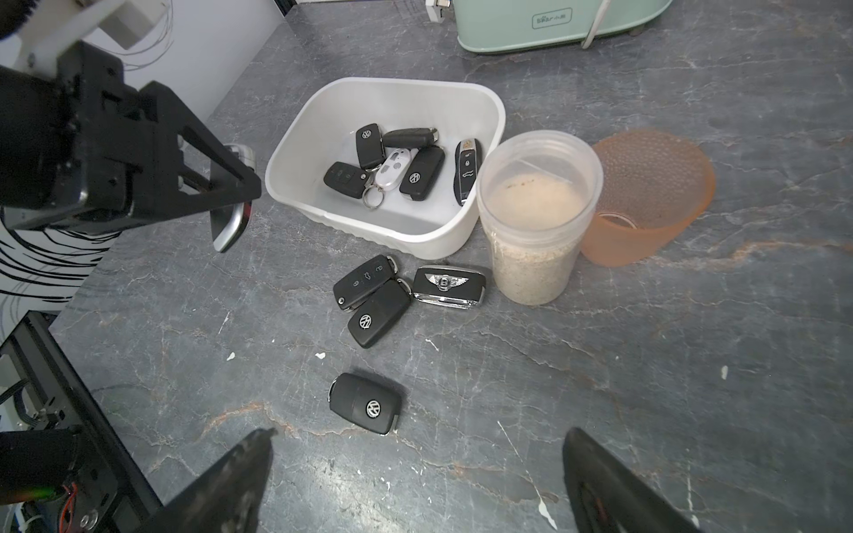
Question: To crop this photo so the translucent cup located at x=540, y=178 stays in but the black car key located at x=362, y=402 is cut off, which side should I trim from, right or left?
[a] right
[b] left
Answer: b

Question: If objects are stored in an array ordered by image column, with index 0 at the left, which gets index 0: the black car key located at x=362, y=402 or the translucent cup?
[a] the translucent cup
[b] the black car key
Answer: b

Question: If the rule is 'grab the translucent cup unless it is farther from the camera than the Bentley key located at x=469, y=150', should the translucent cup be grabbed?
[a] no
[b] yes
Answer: b

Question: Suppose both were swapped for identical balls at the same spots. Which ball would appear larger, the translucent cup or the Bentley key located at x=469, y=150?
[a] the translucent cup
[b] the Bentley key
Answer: a

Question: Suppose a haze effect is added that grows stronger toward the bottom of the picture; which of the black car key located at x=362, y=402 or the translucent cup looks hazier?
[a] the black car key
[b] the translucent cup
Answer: a

